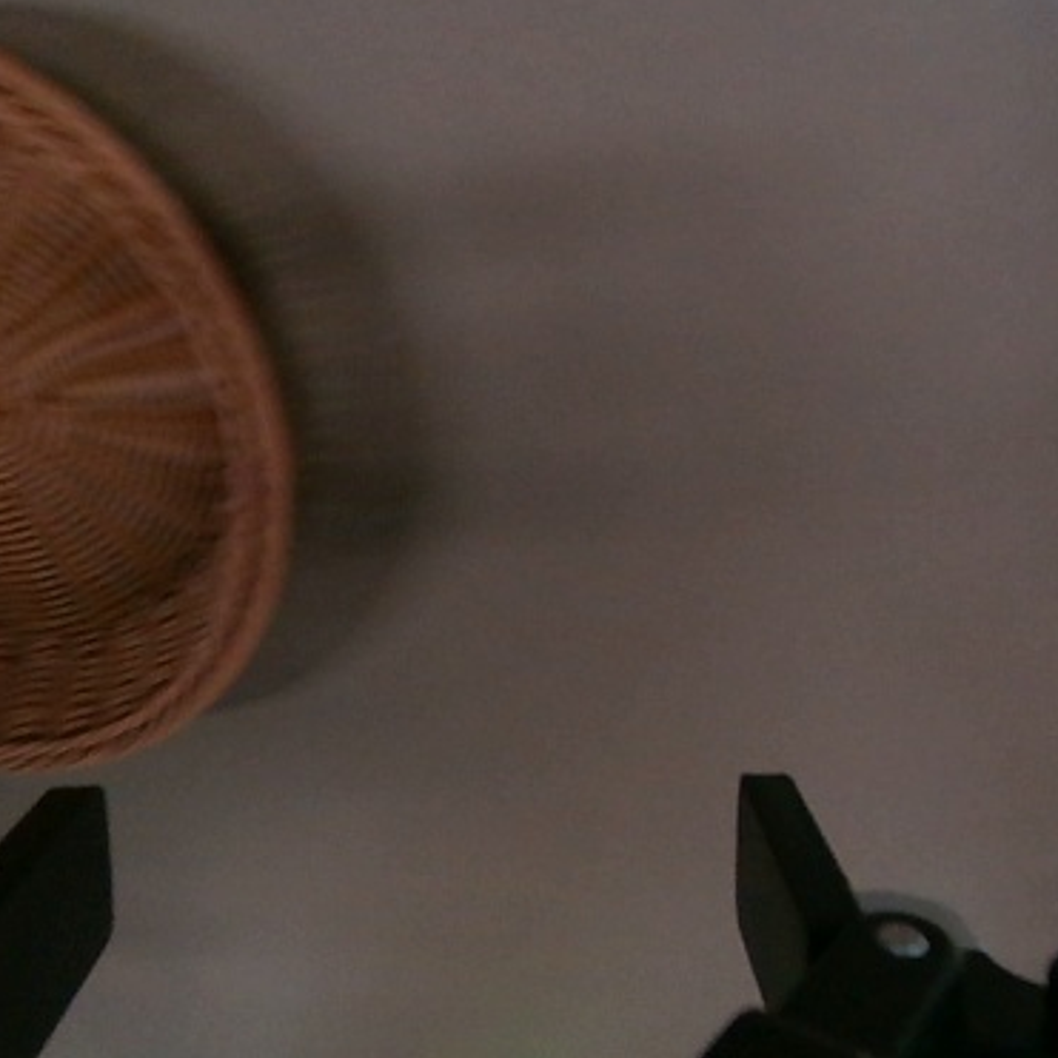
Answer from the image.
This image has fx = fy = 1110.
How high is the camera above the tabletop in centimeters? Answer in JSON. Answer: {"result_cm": 38.1}
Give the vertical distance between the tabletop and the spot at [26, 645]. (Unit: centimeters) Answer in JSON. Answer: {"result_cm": 1.8}
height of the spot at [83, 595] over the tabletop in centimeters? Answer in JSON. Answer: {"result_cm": 1.5}
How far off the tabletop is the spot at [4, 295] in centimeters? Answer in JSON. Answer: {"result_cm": 1.6}
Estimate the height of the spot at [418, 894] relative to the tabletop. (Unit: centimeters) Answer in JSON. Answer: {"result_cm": 0.0}
